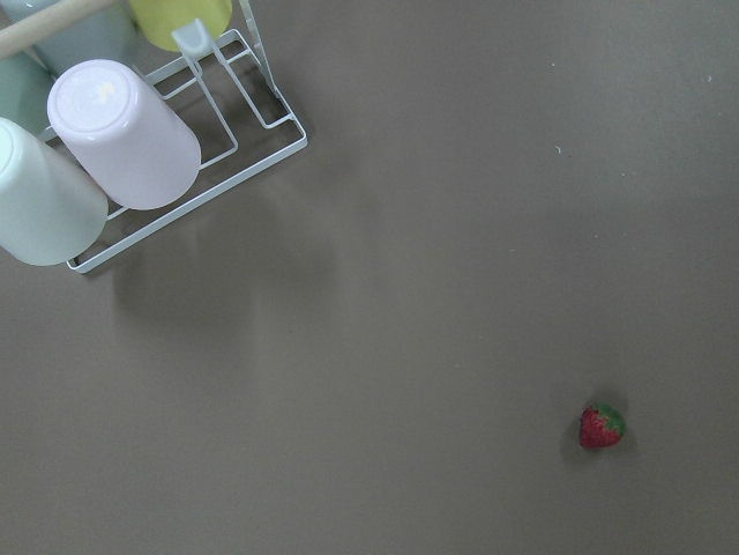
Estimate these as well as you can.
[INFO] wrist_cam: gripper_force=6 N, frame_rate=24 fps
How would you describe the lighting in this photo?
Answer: Dim, with soft shadows
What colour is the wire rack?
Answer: The wire rack is white.
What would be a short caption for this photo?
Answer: Rack of upside-down cups and a strawberry
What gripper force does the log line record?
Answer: 6 N
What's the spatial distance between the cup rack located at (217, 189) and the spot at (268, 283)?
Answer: 3.7 inches
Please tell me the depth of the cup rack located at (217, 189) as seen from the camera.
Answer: 18.3 inches
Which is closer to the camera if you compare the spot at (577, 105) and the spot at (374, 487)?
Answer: the spot at (374, 487)
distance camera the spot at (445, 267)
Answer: 17.9 inches
